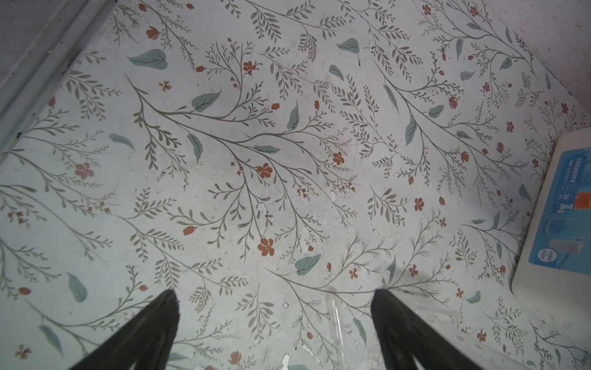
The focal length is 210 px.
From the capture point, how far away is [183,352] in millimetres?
196

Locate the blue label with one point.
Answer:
(564, 205)

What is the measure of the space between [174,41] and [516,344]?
22.70 inches

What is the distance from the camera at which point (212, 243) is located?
0.679ft

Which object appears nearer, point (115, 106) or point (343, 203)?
point (115, 106)

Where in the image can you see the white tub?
[550,294]

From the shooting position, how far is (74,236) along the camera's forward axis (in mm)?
180

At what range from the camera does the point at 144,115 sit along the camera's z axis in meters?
0.198

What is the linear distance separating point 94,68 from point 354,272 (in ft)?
1.081

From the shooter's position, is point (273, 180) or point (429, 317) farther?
point (429, 317)

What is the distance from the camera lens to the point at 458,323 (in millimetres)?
277

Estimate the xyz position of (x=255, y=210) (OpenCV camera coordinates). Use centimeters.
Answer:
(-2.4, 2.7, 21.9)

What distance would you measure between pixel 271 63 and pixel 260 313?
25.2 centimetres

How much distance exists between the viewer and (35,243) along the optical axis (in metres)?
0.173

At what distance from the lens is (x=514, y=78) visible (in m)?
0.329

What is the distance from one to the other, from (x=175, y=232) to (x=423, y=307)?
310 mm

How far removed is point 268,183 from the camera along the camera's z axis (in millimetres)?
224

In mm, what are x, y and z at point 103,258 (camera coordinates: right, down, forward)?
(-155, 63, 184)

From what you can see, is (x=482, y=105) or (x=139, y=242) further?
(x=482, y=105)
